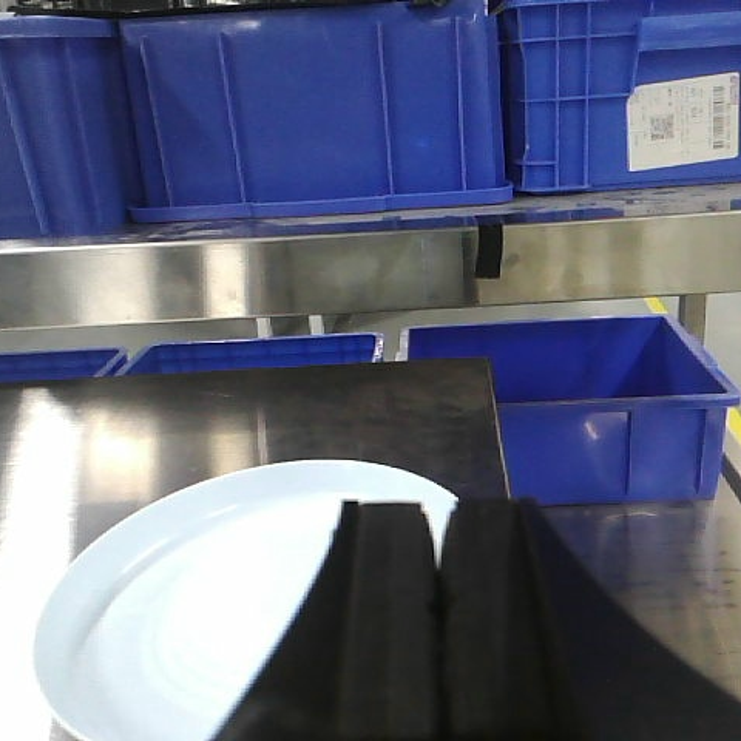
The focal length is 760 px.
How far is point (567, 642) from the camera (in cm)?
8.0
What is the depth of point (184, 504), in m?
0.37
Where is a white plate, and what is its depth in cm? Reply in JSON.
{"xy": [164, 618], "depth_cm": 32.7}
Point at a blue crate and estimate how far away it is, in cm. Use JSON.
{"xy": [613, 402], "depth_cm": 106.8}
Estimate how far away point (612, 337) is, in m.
1.25
